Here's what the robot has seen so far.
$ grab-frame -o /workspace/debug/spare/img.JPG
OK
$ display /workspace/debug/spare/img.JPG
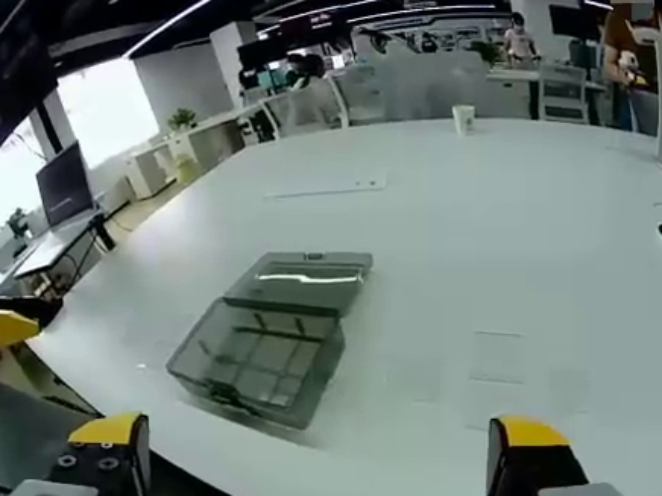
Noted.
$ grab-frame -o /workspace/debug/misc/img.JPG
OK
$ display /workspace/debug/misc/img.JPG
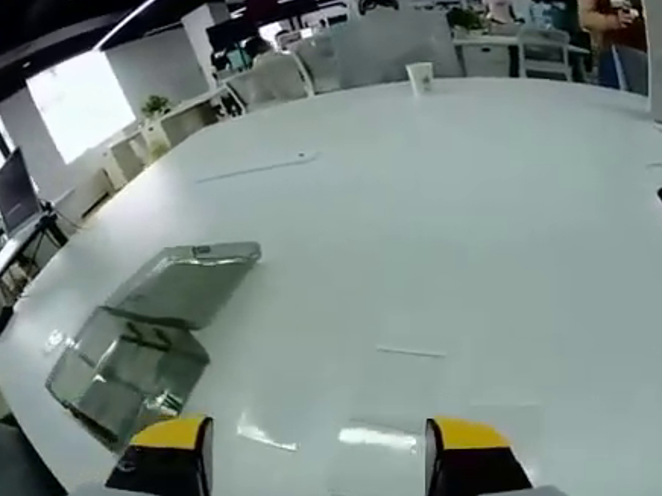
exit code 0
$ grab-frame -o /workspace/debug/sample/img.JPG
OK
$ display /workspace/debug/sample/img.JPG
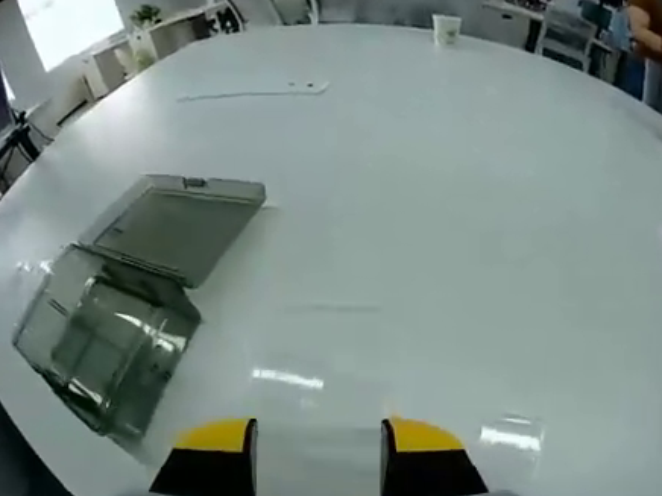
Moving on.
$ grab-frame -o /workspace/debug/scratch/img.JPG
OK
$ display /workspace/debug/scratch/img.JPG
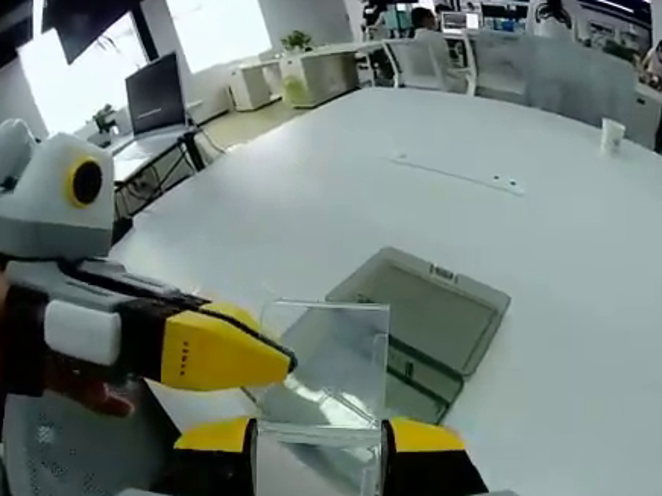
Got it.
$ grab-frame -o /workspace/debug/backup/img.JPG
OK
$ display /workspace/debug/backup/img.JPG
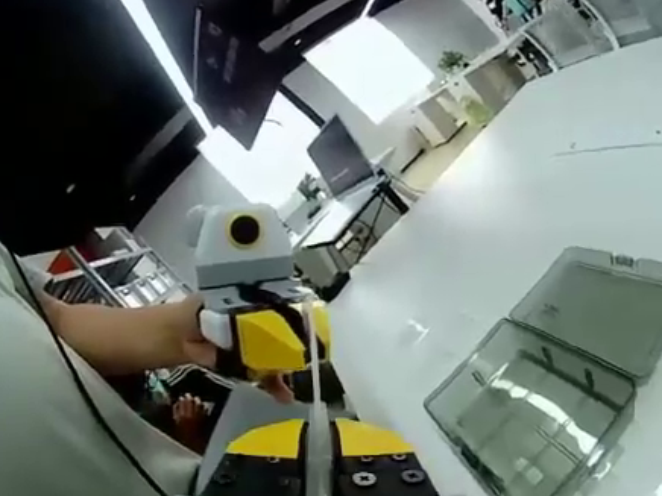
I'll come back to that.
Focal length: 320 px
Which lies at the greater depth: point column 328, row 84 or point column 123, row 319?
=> point column 328, row 84
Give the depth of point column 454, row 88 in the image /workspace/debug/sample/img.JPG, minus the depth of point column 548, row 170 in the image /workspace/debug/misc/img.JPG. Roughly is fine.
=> 11 cm
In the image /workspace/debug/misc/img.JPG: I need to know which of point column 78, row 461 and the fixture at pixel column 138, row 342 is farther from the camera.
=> the fixture at pixel column 138, row 342
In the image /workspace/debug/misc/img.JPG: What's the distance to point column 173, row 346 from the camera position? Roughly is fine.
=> 26 cm
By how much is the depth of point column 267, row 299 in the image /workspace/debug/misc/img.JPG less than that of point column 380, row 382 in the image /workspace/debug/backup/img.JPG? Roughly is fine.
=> 12 cm
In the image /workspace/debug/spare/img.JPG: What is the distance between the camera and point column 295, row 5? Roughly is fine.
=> 505 cm
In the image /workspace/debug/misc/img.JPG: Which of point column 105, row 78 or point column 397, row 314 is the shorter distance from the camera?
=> point column 397, row 314
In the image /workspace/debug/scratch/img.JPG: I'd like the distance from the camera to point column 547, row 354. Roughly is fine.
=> 26 cm
